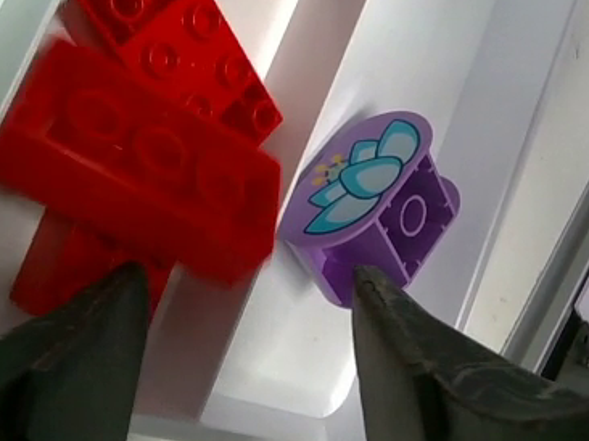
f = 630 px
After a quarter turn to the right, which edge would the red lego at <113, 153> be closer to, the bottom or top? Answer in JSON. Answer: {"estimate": "top"}
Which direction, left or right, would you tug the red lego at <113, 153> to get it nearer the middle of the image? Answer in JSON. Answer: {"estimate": "right"}
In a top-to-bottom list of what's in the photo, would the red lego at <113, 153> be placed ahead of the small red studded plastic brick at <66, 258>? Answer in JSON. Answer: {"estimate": "yes"}
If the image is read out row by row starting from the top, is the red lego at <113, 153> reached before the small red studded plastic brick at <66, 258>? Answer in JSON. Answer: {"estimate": "yes"}
